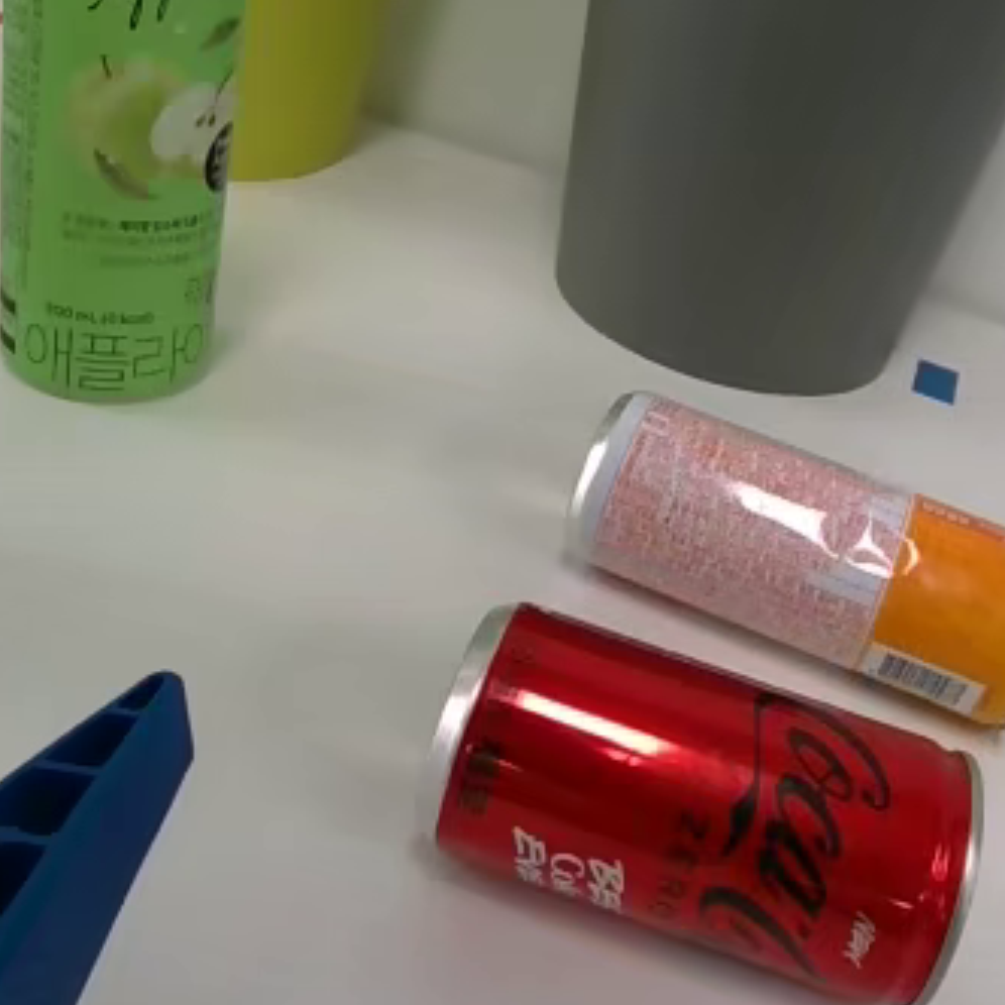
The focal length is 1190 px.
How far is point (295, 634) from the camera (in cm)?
29.9
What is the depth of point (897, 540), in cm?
31.4
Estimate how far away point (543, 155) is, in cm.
65.5
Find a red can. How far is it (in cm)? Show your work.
Pixel: (709, 809)
Endpoints: (439, 719), (969, 898)
Size in pixels = √((969 − 439)² + (898 − 719)²) = 559 px
True size ≈ 10.5 cm
Depth = focal length × true size / size in pixels = 1190 × 10.5 / 559 = 22.4 cm
